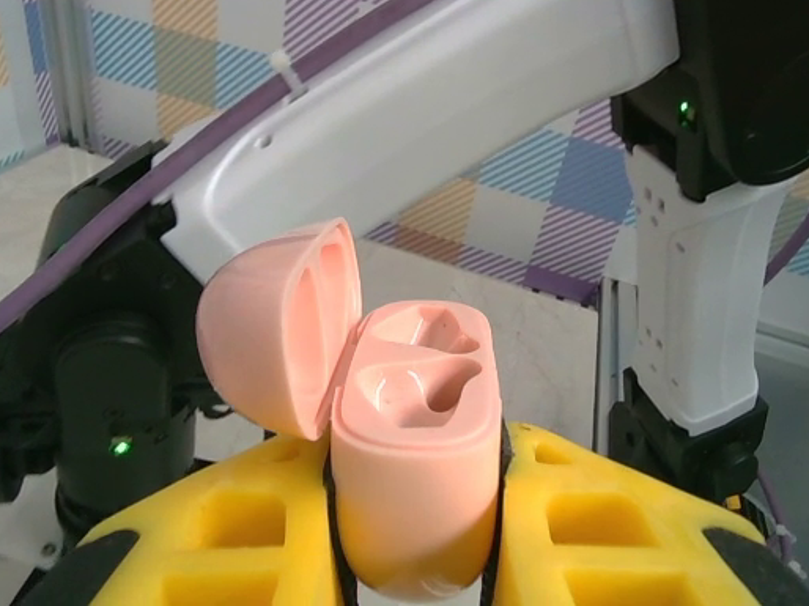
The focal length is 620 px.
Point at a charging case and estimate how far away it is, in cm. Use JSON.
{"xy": [413, 466], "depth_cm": 6.4}
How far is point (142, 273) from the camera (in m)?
0.19
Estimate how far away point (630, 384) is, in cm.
42.8
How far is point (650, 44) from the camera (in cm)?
20.3
